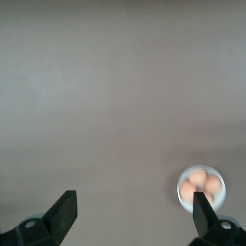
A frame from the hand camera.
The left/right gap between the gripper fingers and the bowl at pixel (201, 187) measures 0.141 m right.
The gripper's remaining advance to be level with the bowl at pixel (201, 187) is 0.311 m.
